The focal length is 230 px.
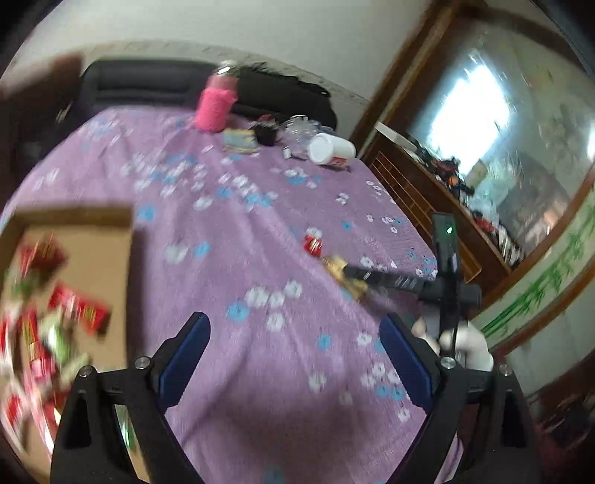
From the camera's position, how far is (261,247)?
30.4 cm

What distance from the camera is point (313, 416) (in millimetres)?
181

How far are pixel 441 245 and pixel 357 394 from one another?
19.3 cm

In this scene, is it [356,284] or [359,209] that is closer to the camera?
[356,284]

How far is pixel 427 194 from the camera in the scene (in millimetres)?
996

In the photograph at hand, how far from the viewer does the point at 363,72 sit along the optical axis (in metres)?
1.380

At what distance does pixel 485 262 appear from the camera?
744 millimetres

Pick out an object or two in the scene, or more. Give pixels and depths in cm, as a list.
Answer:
- pink bottle (214, 106): 43.9 cm

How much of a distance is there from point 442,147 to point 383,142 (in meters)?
0.410

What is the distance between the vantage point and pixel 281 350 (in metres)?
0.221

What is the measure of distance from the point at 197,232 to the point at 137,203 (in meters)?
0.106

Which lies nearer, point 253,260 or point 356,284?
point 253,260

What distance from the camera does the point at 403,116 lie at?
125.6 cm

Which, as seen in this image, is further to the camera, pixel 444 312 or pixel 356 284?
pixel 356 284

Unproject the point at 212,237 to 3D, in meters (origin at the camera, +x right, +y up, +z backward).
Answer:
(-0.107, 0.017, -0.281)

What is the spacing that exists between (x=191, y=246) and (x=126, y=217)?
92 millimetres

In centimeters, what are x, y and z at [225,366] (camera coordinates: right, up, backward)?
(-6.5, -10.7, -18.5)

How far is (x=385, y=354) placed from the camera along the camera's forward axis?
26.3 cm
